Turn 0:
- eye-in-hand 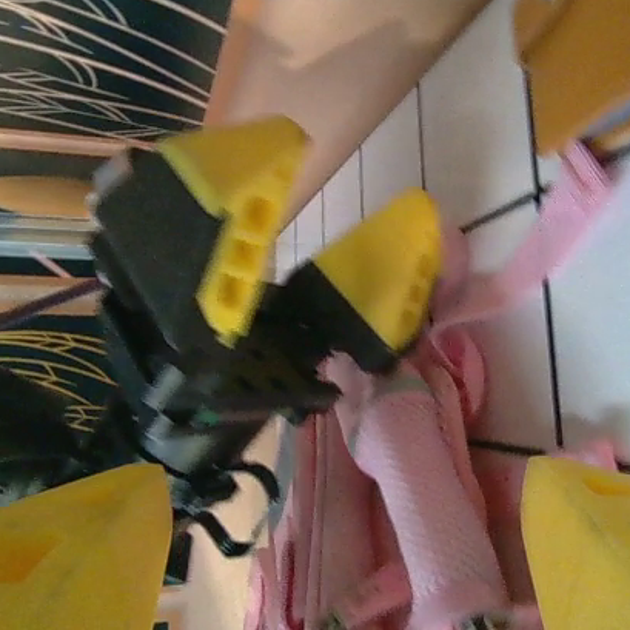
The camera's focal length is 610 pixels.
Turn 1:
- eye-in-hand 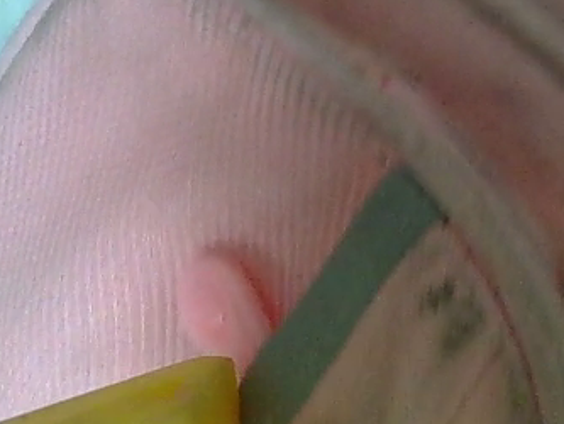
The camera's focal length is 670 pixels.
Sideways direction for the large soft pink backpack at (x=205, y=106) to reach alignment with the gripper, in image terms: right.
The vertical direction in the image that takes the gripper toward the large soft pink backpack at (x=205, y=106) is up.
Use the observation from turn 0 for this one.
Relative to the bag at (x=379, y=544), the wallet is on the right in the image.
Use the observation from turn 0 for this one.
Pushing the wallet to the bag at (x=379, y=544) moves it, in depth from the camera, farther
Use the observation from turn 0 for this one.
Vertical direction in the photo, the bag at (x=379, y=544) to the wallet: up.
